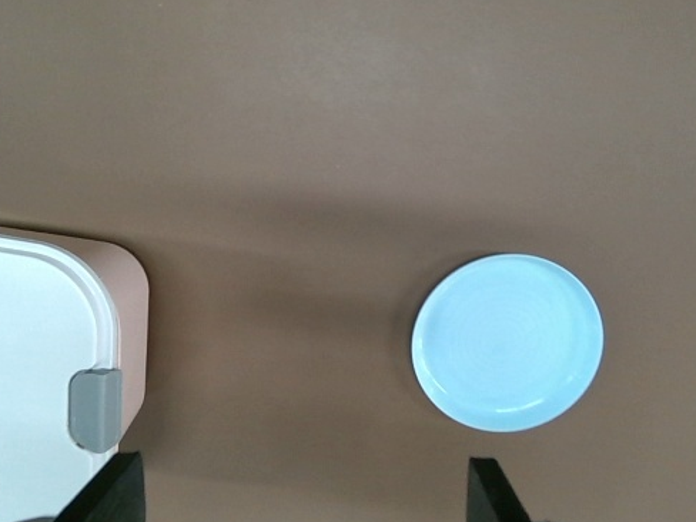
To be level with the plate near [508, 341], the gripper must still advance 37.7 centimetres.
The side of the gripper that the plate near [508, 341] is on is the right.
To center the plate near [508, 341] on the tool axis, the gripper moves 17.4 centimetres right and 5.6 centimetres down.
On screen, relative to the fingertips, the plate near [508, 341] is higher.
